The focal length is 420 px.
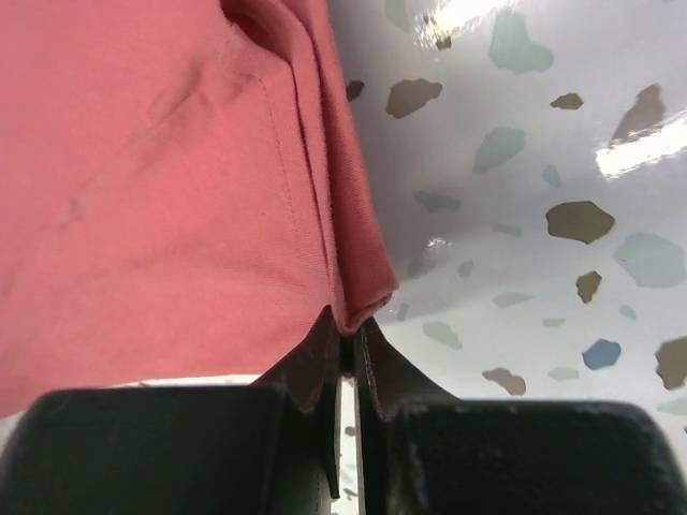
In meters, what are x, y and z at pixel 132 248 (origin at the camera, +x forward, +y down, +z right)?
(0.215, -0.008, -0.112)

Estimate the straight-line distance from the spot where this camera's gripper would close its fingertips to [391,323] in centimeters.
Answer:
5.4

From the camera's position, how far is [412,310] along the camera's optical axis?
19.1 centimetres

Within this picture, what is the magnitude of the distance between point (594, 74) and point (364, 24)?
76mm

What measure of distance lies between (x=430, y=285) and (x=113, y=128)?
0.156 meters

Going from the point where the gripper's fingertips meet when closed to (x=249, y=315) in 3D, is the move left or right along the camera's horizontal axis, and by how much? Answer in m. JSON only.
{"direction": "left", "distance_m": 0.047}

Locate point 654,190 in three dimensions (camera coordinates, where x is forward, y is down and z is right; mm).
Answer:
(134, -24, 97)

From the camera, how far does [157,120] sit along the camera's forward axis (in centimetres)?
17.3

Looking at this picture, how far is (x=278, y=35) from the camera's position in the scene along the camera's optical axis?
0.455 feet

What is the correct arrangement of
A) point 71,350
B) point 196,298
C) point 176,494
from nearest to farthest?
point 176,494, point 196,298, point 71,350

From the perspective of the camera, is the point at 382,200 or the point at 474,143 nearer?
the point at 474,143

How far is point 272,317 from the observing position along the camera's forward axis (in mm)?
195

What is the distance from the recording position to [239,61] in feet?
0.482

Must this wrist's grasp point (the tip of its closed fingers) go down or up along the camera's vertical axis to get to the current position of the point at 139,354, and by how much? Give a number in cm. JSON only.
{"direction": "down", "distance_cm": 3.7}

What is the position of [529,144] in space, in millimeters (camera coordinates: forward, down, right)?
(142, -41, 60)

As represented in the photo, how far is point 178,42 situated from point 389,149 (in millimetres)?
88

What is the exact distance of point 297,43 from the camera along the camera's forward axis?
13.4 cm

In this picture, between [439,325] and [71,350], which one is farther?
[71,350]

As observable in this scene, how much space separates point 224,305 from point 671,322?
0.605ft

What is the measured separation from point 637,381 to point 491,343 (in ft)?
0.186

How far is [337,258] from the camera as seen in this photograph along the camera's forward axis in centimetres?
15.4

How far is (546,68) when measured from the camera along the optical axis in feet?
0.427

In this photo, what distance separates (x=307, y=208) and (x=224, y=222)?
1.74 inches

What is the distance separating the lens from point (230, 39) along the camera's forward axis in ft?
0.468

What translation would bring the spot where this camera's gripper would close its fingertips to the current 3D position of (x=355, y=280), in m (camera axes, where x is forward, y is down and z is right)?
(0.001, -0.012, 0.003)

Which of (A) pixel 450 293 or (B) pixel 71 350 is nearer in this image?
(A) pixel 450 293

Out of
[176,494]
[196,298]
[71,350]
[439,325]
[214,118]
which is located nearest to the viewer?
[176,494]
